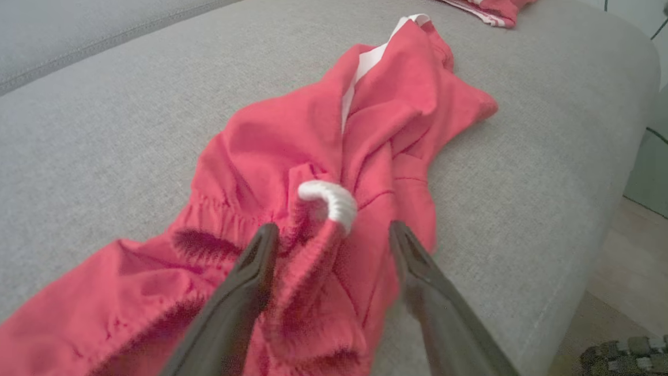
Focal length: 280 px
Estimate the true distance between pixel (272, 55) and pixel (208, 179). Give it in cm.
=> Somewhere around 17.3 centimeters.
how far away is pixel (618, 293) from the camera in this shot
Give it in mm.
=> About 486 millimeters.
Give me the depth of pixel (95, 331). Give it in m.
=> About 0.092 meters from the camera.
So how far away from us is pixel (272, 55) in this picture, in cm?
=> About 25.5 centimeters from the camera.
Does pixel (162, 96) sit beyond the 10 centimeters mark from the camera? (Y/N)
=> Y
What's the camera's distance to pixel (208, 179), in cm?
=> Roughly 12.4 centimeters from the viewpoint.
